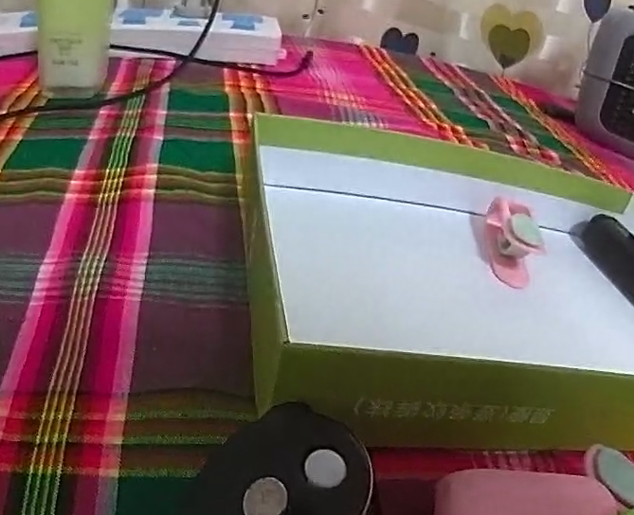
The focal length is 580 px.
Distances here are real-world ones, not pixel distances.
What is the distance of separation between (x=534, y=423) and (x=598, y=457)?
21 millimetres

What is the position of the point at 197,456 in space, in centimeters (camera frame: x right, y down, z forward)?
(-3.1, 5.0, 14.1)

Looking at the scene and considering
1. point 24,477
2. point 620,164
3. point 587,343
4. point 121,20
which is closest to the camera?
point 24,477

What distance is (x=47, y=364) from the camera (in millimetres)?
157

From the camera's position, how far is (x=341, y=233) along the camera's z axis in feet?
0.79

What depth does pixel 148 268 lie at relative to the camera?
7.91 inches

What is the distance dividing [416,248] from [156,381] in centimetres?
12.8

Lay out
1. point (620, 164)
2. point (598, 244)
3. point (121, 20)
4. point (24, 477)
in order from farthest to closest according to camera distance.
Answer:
point (620, 164) > point (121, 20) > point (598, 244) > point (24, 477)

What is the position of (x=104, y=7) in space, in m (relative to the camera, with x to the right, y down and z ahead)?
(-0.121, -0.157, 0.313)

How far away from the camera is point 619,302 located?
0.824 ft

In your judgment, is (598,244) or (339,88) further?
(339,88)

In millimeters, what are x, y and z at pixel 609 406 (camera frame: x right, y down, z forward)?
(88, 40, 154)

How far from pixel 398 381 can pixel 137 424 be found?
6.9 centimetres

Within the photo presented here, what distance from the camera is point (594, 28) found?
58.0 cm

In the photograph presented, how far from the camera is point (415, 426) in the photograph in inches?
5.79

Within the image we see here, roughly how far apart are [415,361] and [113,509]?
81mm

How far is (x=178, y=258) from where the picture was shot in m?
0.21

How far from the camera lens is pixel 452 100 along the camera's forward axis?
17.89 inches

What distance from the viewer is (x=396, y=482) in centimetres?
14.6

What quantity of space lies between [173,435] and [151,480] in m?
0.01

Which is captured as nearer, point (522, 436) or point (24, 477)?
point (24, 477)

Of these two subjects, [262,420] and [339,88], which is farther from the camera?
[339,88]

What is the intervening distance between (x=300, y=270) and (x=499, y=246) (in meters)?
0.10
